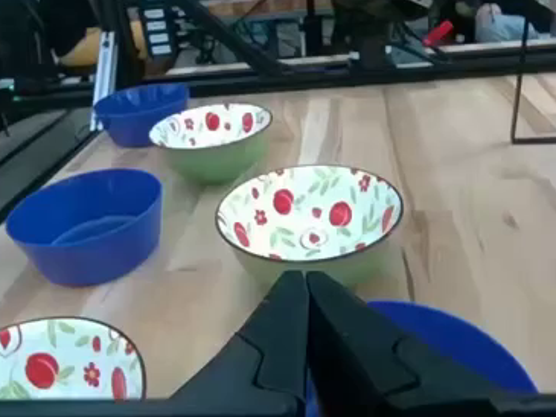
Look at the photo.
From what you can see, is the cobalt blue mini bowl at (84,226) too wide to fit between fingers opened to 2 inches? (yes/no)
=> yes
In this wrist-camera shot, is the cobalt blue mini bowl at (84,226) to the right or the left of the patterned bowl at (308,218)?
=> left
